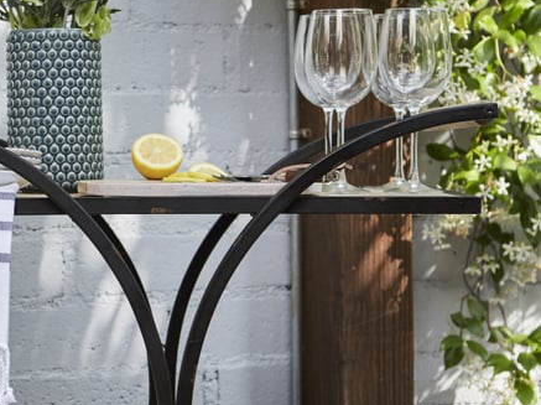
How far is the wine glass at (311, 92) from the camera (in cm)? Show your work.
Opposite edges: (299, 18), (329, 151)
Actual size ≈ 18.1 cm
Size in the image = sqrt((329 - 299)^2 + (151 - 18)^2) = 136 px
Focal length ≈ 1440 px
Depth = focal length * actual size / size in the image = 1440 * 18.1 / 136 = 191.6 cm
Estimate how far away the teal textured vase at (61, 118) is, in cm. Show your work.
Opposite edges: (63, 28), (66, 189)
Actual size ≈ 22.0 cm
Size in the image = sqrt((66 - 63)^2 + (189 - 28)^2) = 161 px
Depth = focal length * actual size / size in the image = 1440 * 22.0 / 161 = 196.8 cm
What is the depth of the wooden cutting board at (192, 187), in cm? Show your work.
Opposite edges: (77, 187), (282, 186)
Actual size ≈ 26.0 cm
Size in the image = sqrt((282 - 77)^2 + (187 - 186)^2) = 205 px
Depth = focal length * actual size / size in the image = 1440 * 26.0 / 205 = 182.6 cm
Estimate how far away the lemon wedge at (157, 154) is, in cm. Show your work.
Opposite edges: (130, 157), (183, 157)
Actual size ≈ 7.4 cm
Size in the image = 183 - 130 = 53 px
Depth = focal length * actual size / size in the image = 1440 * 7.4 / 53 = 201.1 cm
